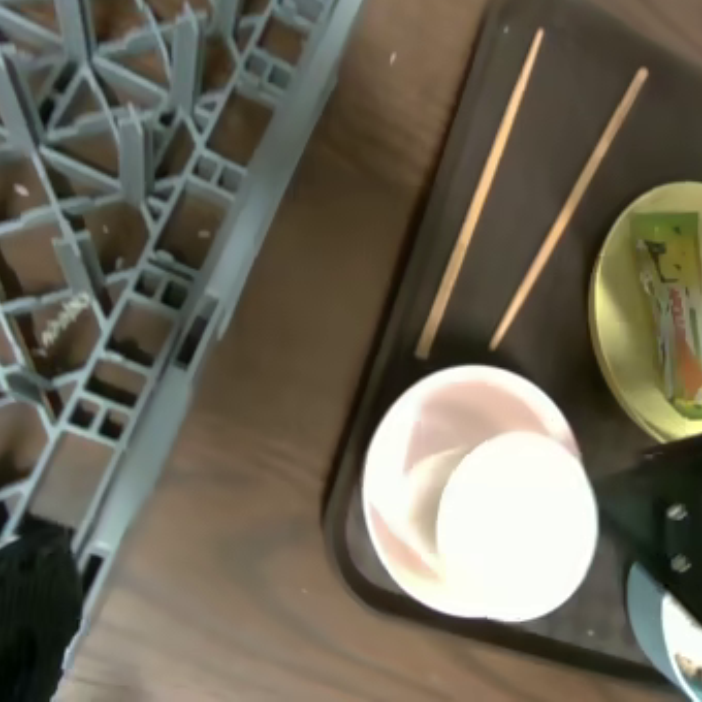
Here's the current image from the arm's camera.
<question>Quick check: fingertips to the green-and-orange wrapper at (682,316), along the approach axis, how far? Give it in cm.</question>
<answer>31.6 centimetres</answer>
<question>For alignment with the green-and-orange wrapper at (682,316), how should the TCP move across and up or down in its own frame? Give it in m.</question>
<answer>0.184 metres to the right, then 0.106 metres down</answer>
